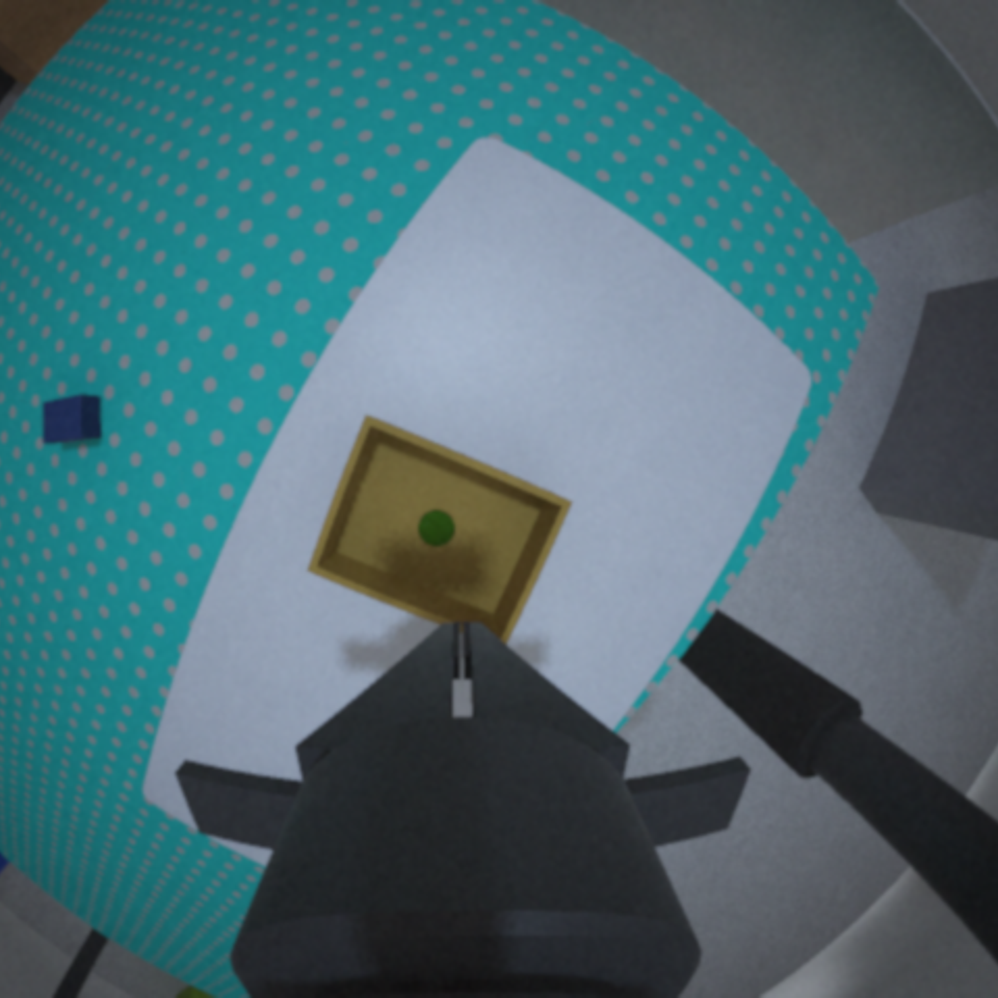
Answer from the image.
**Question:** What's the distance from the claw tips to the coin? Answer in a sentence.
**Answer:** It measures 9 cm.

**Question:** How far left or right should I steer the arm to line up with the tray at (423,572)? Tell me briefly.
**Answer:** Roughly 2 cm left.

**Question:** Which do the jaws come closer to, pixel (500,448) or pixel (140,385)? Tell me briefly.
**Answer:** Should be pixel (500,448).

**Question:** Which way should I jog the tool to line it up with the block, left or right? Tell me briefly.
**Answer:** Looks like left.

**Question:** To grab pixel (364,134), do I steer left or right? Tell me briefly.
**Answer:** Pixel (364,134)? left.

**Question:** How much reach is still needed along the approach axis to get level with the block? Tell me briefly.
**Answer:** Looks like 6 cm.

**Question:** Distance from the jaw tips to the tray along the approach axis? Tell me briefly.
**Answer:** About 9 cm along the axis.

